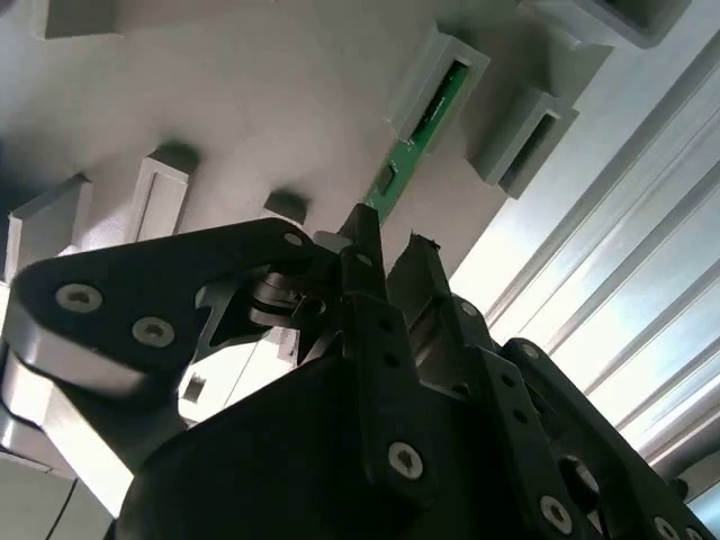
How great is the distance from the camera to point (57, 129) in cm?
17.1

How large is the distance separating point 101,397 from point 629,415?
292mm

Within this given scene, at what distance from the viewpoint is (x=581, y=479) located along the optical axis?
0.305 feet

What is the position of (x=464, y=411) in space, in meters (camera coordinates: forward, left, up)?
(0.089, -0.021, -0.029)

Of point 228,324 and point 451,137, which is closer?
point 228,324

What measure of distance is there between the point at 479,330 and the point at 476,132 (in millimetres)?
88

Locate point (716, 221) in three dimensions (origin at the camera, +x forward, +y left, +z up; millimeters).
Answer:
(200, -162, 21)

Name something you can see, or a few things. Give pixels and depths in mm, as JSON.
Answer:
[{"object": "ram", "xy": [421, 125], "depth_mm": 153}]

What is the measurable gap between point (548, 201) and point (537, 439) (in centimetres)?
13.9

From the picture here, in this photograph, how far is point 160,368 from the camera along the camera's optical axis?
6.7 cm

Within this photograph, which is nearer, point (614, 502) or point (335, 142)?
point (614, 502)

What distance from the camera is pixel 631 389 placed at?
255 millimetres

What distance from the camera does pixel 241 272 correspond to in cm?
9.5

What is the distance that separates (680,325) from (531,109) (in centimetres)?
16.1

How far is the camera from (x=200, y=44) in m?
0.156

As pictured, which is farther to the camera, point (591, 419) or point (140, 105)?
point (140, 105)

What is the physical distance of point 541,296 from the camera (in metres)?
0.221

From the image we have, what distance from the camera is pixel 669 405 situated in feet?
0.857
